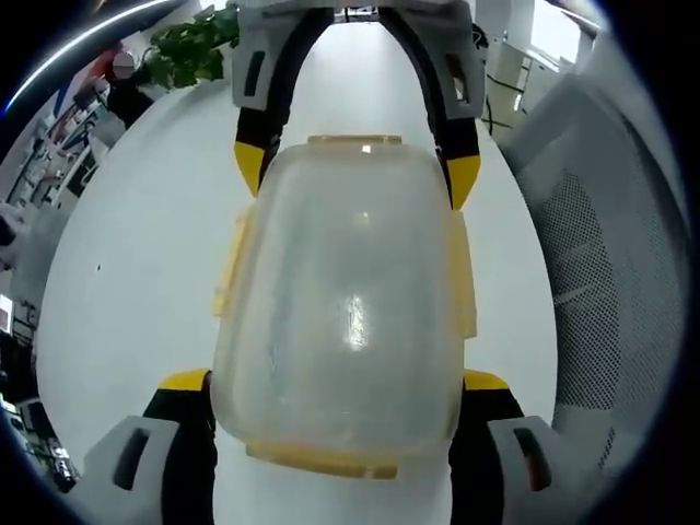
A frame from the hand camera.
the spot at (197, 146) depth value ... 30.2 cm.
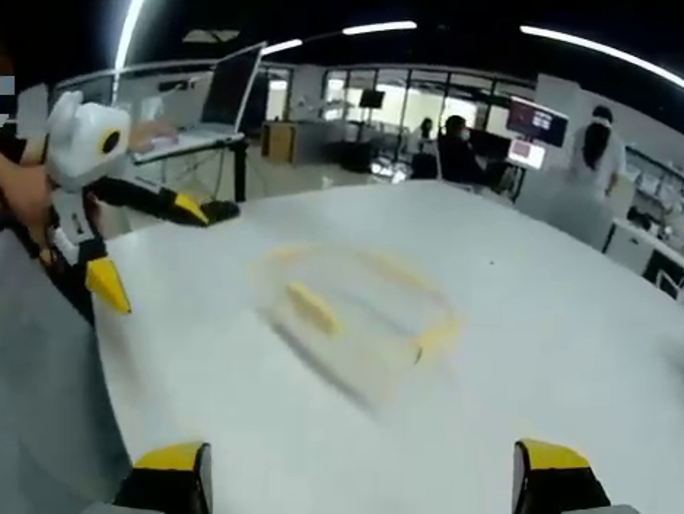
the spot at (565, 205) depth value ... 261.4 cm.
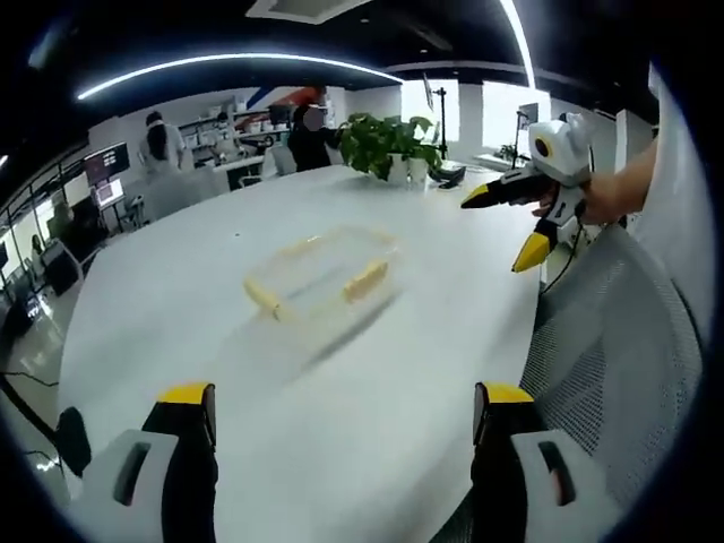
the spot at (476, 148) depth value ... 383.2 cm.
